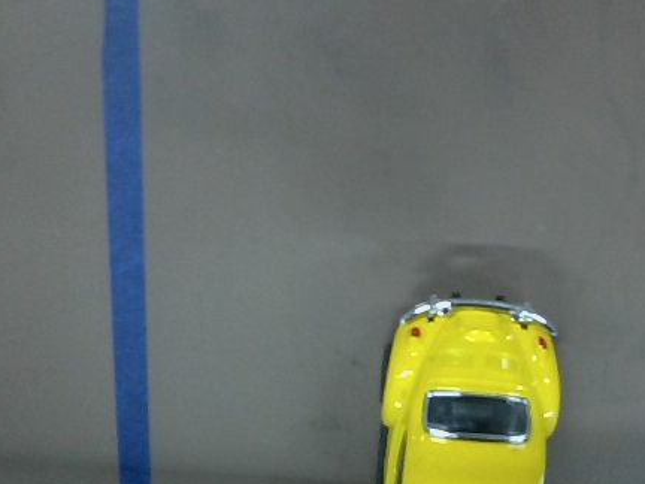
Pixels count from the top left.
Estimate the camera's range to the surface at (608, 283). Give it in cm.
18.5 cm
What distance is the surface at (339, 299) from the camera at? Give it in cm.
19.6 cm
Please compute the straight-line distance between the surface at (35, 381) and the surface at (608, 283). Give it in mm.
170 mm
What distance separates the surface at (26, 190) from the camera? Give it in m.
0.198 m
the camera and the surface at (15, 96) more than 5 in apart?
Yes
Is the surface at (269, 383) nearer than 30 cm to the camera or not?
Yes
